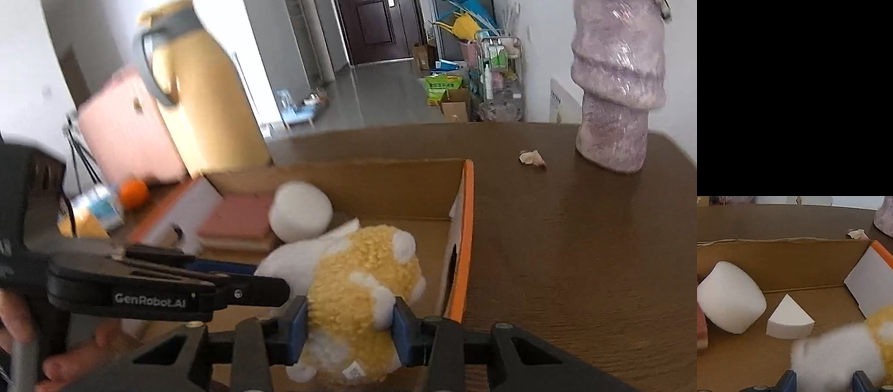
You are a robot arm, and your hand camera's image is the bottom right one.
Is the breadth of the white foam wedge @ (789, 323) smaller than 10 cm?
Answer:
yes
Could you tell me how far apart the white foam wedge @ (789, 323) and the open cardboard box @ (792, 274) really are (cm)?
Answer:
about 6.6 cm
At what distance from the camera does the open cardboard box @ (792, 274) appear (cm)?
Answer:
about 27.9 cm
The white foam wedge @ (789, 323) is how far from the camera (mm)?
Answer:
about 237 mm
